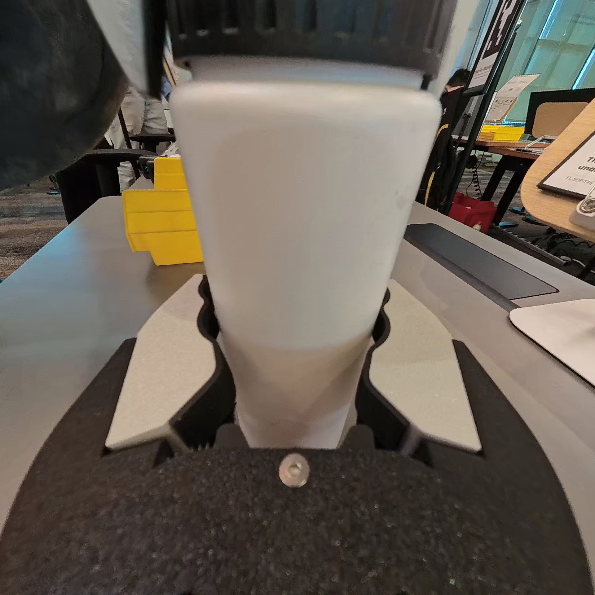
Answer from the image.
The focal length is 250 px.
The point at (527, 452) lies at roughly 5.6 cm from the camera.
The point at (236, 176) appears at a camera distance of 5.5 cm.
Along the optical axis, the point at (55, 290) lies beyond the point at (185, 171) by 22.3 cm.
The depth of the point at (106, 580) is 3.7 cm.
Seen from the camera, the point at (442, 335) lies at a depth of 8.8 cm.
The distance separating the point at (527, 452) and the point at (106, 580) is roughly 8.3 cm.
